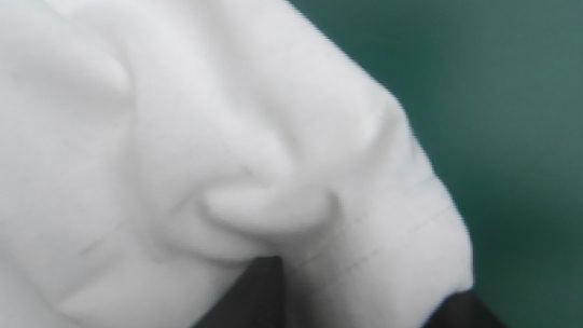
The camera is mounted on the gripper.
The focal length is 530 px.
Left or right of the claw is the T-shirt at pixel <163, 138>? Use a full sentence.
Measured against the claw, the T-shirt at pixel <163, 138> lies left.
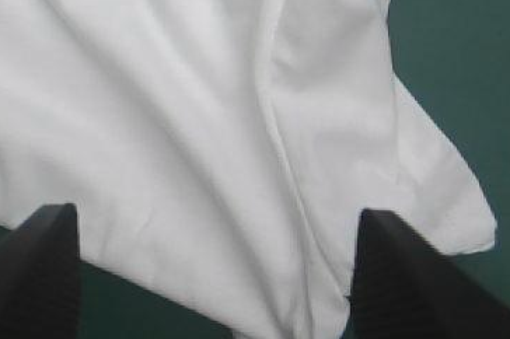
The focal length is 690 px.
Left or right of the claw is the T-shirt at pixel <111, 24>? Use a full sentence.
Measured against the claw, the T-shirt at pixel <111, 24> lies left.
